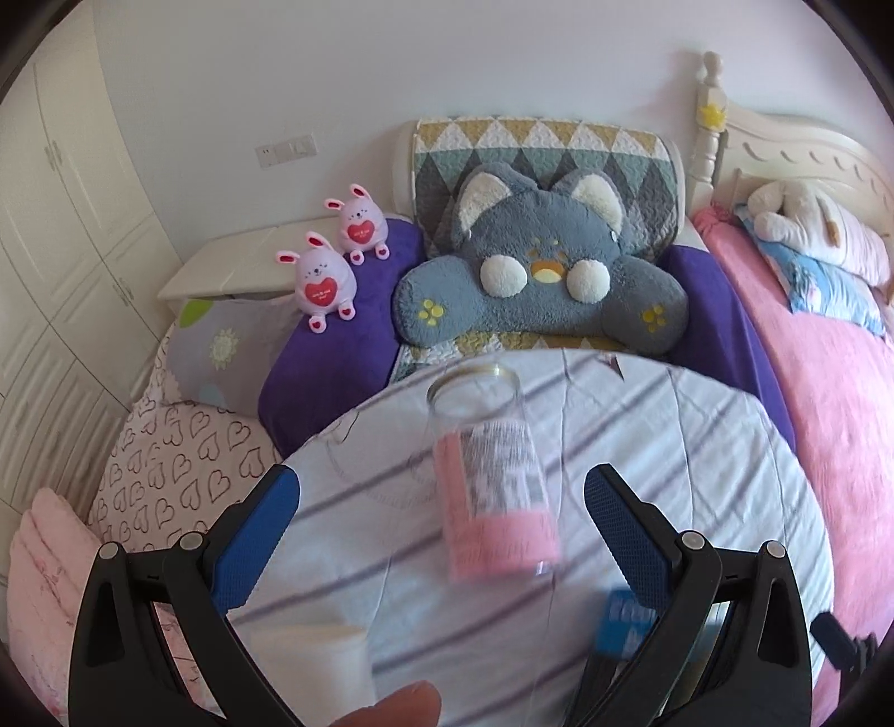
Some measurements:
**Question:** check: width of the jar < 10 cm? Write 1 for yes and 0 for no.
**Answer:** 1

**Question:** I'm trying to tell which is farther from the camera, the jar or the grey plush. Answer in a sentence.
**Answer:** Of the jar and the grey plush, the one with the larger depth is the grey plush.

